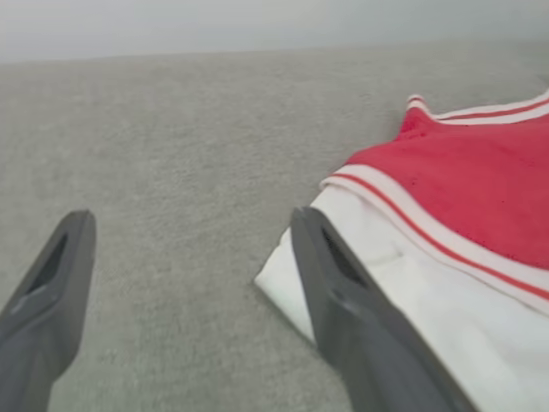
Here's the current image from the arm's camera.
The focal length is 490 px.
Operator: distance camera point (59, 254)
I need it in centimetres. Format: JSON
Robot: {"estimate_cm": 9.0}
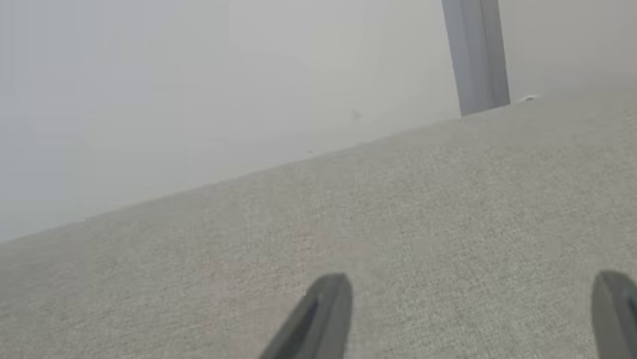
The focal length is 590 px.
Operator: distance camera point (205, 329)
I need it in centimetres. Format: JSON
Robot: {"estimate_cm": 27.8}
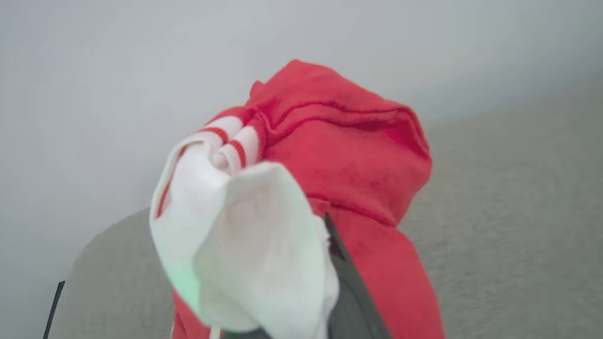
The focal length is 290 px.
Operator: distance camera point (151, 265)
I need it in centimetres. Format: JSON
Robot: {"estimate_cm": 29.0}
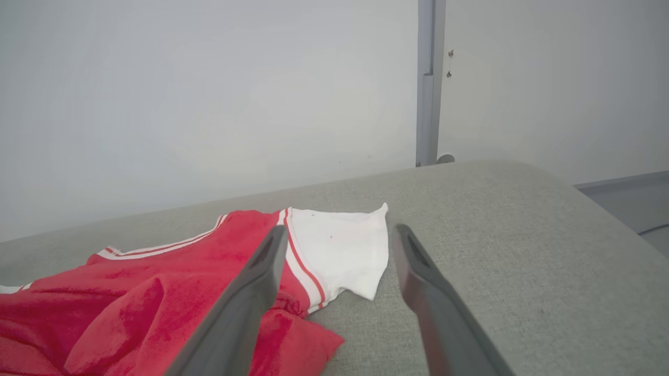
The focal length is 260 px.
Operator: distance camera point (150, 240)
I need it in centimetres. Format: JSON
Robot: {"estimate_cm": 34.7}
